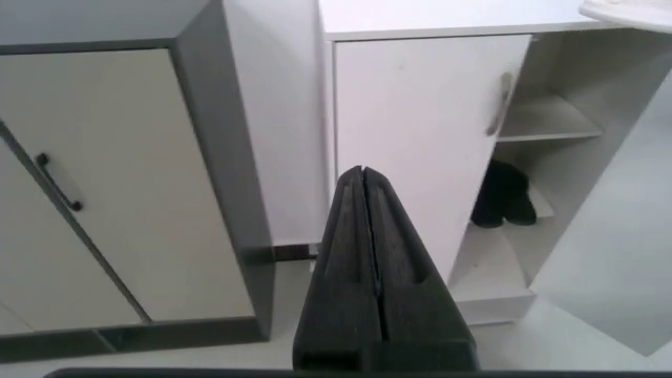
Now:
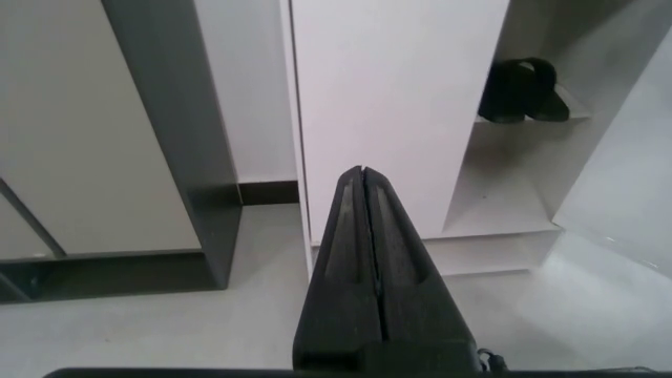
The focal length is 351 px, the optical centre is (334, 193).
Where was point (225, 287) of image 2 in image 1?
[268, 338]
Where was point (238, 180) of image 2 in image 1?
[273, 242]
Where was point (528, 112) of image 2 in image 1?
[505, 215]
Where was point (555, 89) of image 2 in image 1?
[528, 192]
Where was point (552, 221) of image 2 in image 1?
[529, 288]
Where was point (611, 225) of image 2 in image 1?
[571, 297]
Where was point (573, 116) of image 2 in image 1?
[540, 216]
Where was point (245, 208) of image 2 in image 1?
[277, 264]
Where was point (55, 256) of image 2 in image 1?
[143, 323]
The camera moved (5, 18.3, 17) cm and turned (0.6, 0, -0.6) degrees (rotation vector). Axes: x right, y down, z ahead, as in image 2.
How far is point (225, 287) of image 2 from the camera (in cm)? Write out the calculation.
Same point in image 1: (268, 338)
Lens distortion: small
Corrected for the turn = (268, 338) rotated by (-0.6, 0, 0.6) degrees = (266, 342)
Parallax in y = 342 - 287 = 55 px
Pixels from centre = 342 - 193 = 149 px
Depth = (focal length * move down - pixels from centre * move ahead) / parallax = (351 * 18.3 - 149 * 17) / 55 = (6423.3 - 2533) / 55 = 3890.3 / 55 = 70.7 cm
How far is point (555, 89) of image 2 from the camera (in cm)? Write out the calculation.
Same point in image 1: (528, 192)
Lens distortion: small
Corrected for the turn = (528, 192) rotated by (-0.6, 0, 0.6) degrees = (528, 198)
Parallax in y = 198 - 89 = 109 px
Pixels from centre = 198 - 193 = 5 px
Depth = (focal length * move down - pixels from centre * move ahead) / parallax = (351 * 18.3 - 5 * 17) / 109 = (6423.3 - 85) / 109 = 6338.3 / 109 = 58.1 cm
